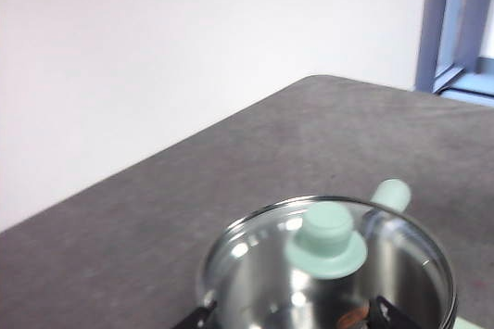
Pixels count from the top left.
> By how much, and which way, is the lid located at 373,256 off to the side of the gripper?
About 5.8 cm to the right.
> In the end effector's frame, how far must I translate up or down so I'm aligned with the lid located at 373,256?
Go 7.2 cm down.
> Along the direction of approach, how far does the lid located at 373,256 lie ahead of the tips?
Still 17.9 cm.
